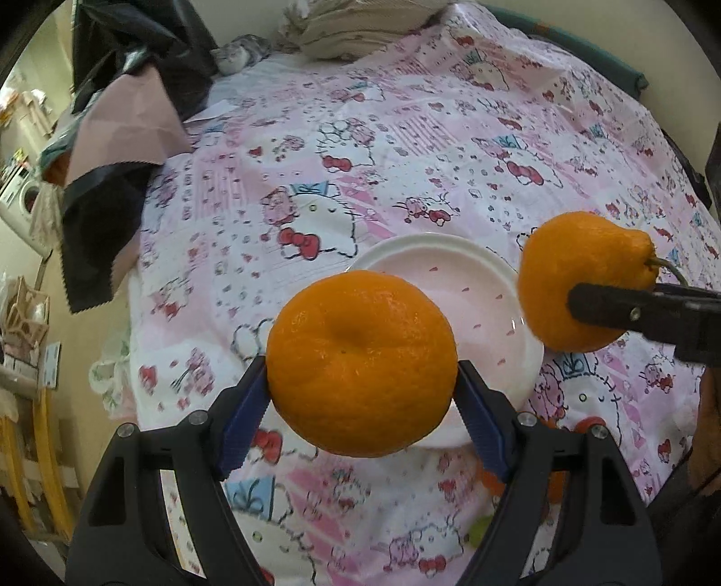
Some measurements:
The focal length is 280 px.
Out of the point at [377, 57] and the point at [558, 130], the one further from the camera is the point at [377, 57].
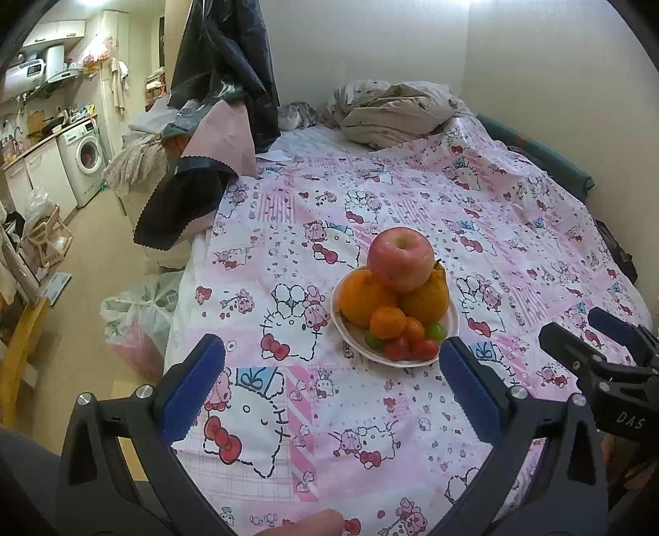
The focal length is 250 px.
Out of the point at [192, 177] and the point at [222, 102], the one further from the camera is the point at [222, 102].
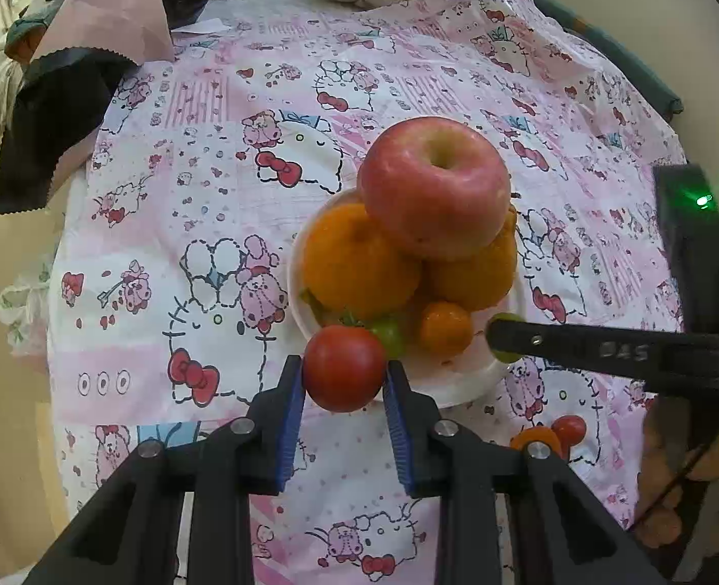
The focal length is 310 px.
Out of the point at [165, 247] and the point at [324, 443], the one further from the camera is the point at [165, 247].
